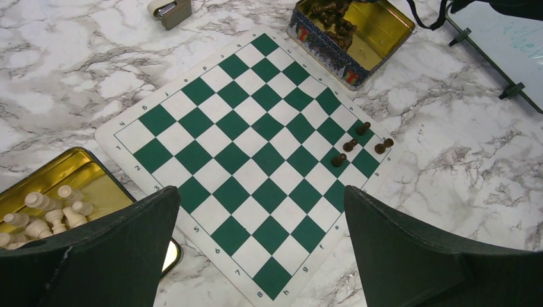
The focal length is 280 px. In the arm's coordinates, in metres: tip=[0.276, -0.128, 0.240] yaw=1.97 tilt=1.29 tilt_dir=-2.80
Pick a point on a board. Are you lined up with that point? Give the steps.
Board: pixel (236, 134)
Going straight down, the gripper lands at: (229, 241)
Gap right in the picture: about 0.002 m
Gap up in the picture: about 0.150 m
Picture right, in the arm's axes = (cos(yaw), sin(yaw)) = (cos(1.97), sin(1.97)) = (-0.389, 0.921)
Picture up, in the arm's axes = (-sin(yaw), cos(yaw)) = (-0.921, -0.389)
Move = gap right * picture right + gap up * picture up = 0.002 * (-0.389, 0.921) + 0.150 * (-0.921, -0.389) = (-0.139, -0.057) m
New position = tip + move = (0.276, -0.128) + (-0.139, -0.057) = (0.137, -0.185) m
Length of the move = sqrt((-0.139)^2 + (-0.057)^2) = 0.150 m
Lined up (within 0.02 m)? 0.150 >= 0.02, so no
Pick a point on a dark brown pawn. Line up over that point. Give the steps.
Dark brown pawn: pixel (387, 144)
Going straight down, the gripper lands at: (229, 241)
Gap right in the picture: about 0.229 m
Gap up in the picture: about 0.144 m
Picture right, in the arm's axes = (cos(yaw), sin(yaw)) = (cos(1.97), sin(1.97)) = (-0.389, 0.921)
Picture up, in the arm's axes = (-sin(yaw), cos(yaw)) = (-0.921, -0.389)
Move = gap right * picture right + gap up * picture up = 0.229 * (-0.389, 0.921) + 0.144 * (-0.921, -0.389) = (-0.222, 0.155) m
New position = tip + move = (0.276, -0.128) + (-0.222, 0.155) = (0.054, 0.027) m
Length of the move = sqrt((-0.222)^2 + 0.155^2) = 0.271 m
Lined up before moving (within 0.02 m)? 0.271 >= 0.02, so no
